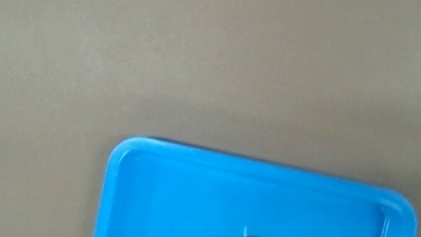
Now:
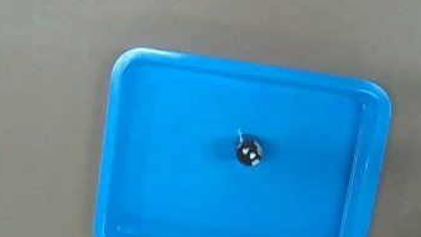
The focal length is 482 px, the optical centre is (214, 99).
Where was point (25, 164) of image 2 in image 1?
out of view
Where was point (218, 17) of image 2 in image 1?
[228, 108]
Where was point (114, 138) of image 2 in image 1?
[105, 233]
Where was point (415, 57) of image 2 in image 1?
out of view
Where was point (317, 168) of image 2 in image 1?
out of view
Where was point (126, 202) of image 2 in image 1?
out of view
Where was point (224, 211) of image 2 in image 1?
out of view
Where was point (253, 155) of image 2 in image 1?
out of view
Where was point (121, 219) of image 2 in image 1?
out of view
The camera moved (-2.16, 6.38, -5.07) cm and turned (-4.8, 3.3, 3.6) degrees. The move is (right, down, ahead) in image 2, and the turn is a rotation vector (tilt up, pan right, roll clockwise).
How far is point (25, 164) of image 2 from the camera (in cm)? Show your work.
In image 1: out of view, so can't triangulate
Depth ≈ 61.2 cm
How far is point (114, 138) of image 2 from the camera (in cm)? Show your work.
In image 1: (105, 233)
Lens distortion: small
Without the rotation = (105, 233) rotated by (4.8, -3.3, -3.6) degrees = (85, 199)
Shift in y = 199 - 138 = 61 px
Pixels from centre = 199 - 99 = 100 px
Depth = (focal length × move down - pixels from centre × move ahead) / shift = (482 × 6.38 - 100 × (-5.07)) / 61 = (3075.16 - (-507)) / 61 = 3582.16 / 61 = 58.7 cm
